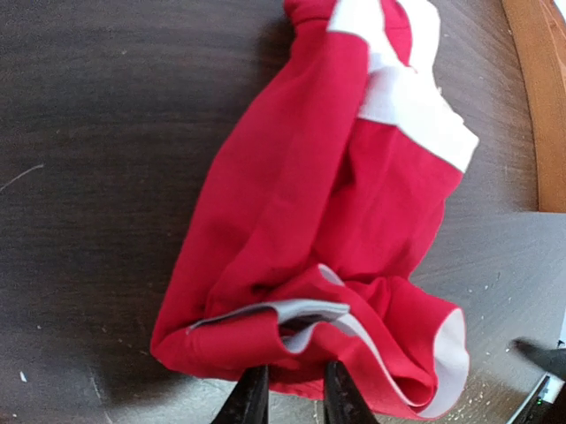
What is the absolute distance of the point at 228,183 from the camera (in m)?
0.088

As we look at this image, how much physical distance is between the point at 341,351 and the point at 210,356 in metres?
0.039

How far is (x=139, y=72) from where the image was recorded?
0.284 ft

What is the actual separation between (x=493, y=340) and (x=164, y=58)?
1.027 feet

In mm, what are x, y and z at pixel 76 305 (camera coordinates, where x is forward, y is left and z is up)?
(80, 73, -29)

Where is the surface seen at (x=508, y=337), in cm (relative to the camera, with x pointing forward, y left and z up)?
(23.8, -22.8, -12.3)

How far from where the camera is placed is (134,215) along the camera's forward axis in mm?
89

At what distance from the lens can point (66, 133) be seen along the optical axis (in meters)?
0.077

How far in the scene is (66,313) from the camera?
0.257 feet

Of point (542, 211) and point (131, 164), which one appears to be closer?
point (131, 164)

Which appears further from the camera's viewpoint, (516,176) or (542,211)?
(542,211)

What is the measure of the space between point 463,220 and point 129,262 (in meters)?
0.188

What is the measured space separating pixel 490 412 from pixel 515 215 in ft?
0.767

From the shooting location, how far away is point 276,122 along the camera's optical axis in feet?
0.285

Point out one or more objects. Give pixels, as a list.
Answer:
- underwear (327, 221)
- waistband (407, 97)

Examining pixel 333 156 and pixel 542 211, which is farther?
pixel 542 211

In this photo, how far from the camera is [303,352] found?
3.24 inches

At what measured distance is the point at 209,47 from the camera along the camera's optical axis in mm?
97
